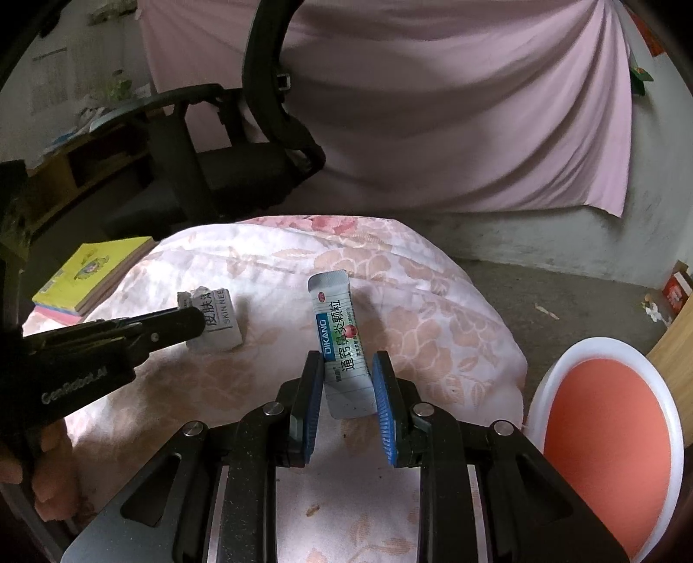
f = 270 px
distance from camera to the printed snack wrapper seen at (350,393) (mm) = 118
the printed snack wrapper seen at (350,393) grasp width (mm) = 20
